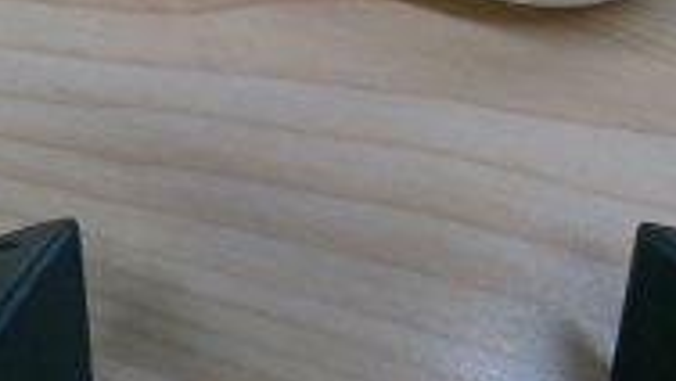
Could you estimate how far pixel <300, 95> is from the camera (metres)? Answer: Roughly 0.127 metres
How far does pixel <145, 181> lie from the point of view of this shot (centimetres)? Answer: Roughly 11.7 centimetres
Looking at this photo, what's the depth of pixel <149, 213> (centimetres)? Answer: Roughly 11.4 centimetres
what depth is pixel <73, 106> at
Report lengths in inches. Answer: Roughly 4.9 inches
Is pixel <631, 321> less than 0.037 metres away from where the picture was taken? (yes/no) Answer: No
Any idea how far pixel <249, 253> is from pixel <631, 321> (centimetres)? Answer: Roughly 5.1 centimetres
